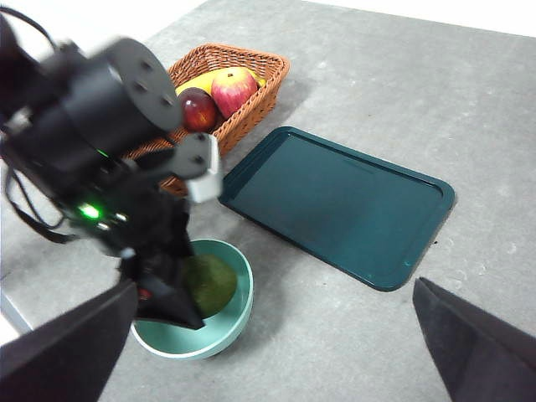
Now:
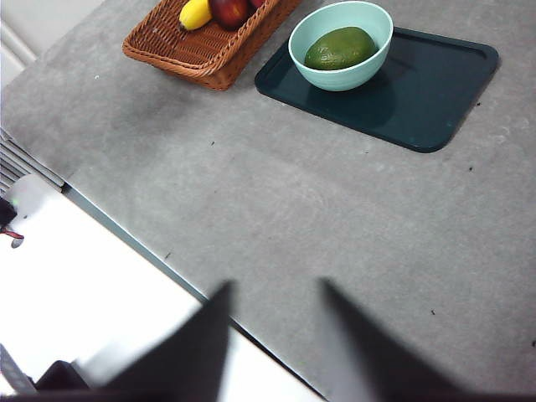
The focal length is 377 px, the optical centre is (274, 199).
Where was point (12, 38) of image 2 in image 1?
out of view
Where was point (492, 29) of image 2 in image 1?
[449, 164]
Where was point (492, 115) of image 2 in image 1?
[448, 255]
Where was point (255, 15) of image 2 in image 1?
[221, 129]
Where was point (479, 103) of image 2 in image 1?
[436, 241]
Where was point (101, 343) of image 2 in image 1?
out of view
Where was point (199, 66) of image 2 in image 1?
hidden
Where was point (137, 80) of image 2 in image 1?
hidden
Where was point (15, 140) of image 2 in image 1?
out of view
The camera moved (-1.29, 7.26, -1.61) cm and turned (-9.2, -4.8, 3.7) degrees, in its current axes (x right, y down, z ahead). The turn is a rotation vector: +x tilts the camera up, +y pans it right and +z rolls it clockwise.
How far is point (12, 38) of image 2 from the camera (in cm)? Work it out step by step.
Match in image 1: out of view, so can't triangulate
Depth ~ 117.2 cm
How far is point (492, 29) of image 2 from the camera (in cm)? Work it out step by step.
Match in image 1: (449, 164)
Lens distortion: small
With the camera's turn undone = (449, 164) rotated by (9.2, 4.8, -3.7) degrees = (491, 85)
Shift in y = 85 - 29 = 56 px
Pixels from centre = 85 - 199 = -114 px
Depth = (focal length * move down - pixels from centre * move ahead) / shift = (377 * 7.26 - (-114) * (-1.61)) / 56 = (2737.02 - 183.54) / 56 = 2553.48 / 56 = 45.6 cm
